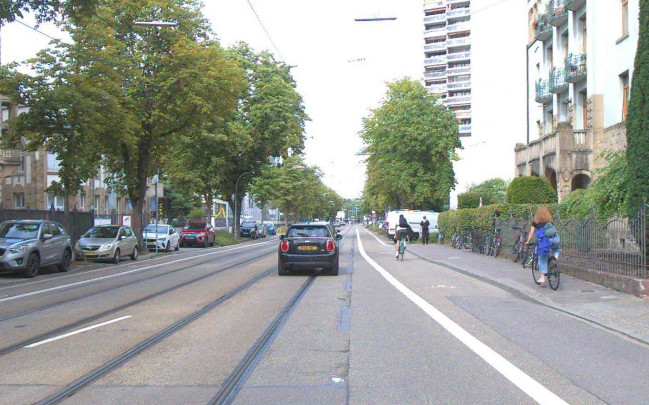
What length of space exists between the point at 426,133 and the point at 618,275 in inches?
1831

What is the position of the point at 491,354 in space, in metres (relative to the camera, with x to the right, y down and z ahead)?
(1.93, 1.67, 8.57)

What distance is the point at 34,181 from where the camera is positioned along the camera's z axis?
2126 inches

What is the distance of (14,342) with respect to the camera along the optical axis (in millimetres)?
9514

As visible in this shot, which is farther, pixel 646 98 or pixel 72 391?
pixel 646 98

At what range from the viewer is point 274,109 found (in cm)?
6047

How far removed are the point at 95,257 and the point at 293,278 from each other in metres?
12.9

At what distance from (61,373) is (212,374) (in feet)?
4.99

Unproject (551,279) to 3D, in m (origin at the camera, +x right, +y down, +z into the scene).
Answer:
(4.91, 1.59, 16.07)

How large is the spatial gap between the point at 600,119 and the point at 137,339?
2928 cm

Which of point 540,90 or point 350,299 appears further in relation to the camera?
point 540,90

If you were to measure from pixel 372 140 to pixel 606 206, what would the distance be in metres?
60.6

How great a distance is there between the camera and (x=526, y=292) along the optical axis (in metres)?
15.6

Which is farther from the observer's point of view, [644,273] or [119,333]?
[644,273]

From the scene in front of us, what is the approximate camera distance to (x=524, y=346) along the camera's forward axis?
914cm

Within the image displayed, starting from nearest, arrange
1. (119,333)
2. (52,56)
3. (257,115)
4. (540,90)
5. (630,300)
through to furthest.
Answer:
(119,333) < (630,300) < (52,56) < (540,90) < (257,115)

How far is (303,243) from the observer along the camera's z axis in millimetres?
20042

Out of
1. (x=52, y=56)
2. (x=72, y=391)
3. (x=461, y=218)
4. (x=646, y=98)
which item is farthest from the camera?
(x=461, y=218)

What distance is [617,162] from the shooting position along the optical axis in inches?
689

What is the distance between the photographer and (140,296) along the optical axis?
604 inches

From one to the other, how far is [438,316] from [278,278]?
328 inches

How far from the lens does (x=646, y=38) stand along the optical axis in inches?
605

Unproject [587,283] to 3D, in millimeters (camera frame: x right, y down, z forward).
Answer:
(5836, 1711, 16509)
